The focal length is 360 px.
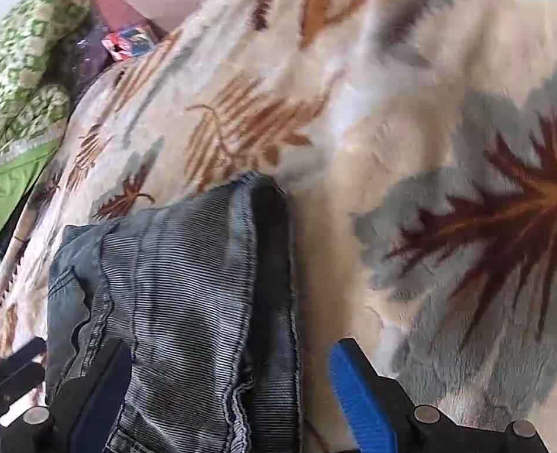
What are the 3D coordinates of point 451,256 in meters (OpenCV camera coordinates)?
(0.071, 0.011, 0.133)

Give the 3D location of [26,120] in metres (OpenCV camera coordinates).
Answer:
(-0.528, -0.238, 0.606)

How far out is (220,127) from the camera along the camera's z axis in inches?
11.67

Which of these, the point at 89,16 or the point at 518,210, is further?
the point at 89,16

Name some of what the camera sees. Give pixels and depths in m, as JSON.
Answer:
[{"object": "jeans", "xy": [175, 319], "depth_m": 0.165}]

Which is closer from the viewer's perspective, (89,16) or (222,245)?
(222,245)

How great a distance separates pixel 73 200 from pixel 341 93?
46.2 cm

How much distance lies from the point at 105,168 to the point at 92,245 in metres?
0.27

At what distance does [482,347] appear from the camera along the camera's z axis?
0.371 ft

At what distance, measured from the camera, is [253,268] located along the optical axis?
163mm

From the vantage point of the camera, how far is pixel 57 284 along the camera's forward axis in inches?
10.03

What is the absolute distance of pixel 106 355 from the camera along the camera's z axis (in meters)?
0.09

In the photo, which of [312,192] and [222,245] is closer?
[222,245]

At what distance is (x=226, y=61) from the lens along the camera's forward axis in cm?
33.9

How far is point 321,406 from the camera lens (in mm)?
146

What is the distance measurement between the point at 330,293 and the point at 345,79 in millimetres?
115

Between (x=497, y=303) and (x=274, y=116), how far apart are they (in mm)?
195

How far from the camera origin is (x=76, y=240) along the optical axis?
263 mm
